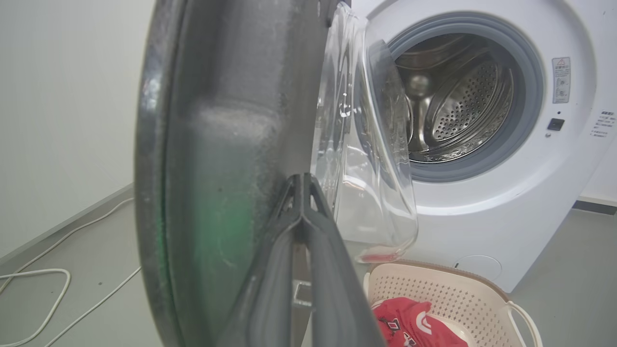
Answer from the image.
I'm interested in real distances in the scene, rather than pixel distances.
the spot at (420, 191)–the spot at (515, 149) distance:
20 cm
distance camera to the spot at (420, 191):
57 cm
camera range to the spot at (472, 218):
54 cm
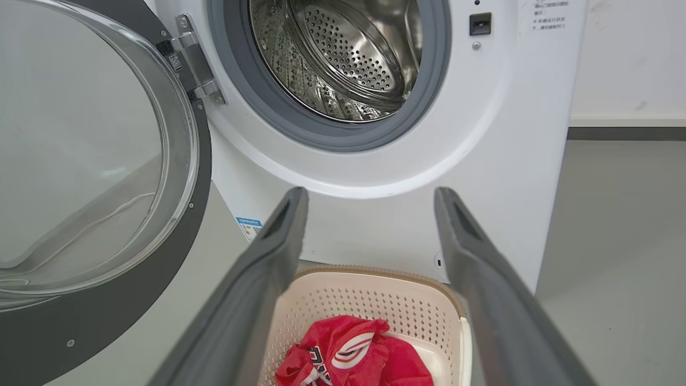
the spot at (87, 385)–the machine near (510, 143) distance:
88 cm
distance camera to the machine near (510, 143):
38 cm
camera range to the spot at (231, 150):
59 cm
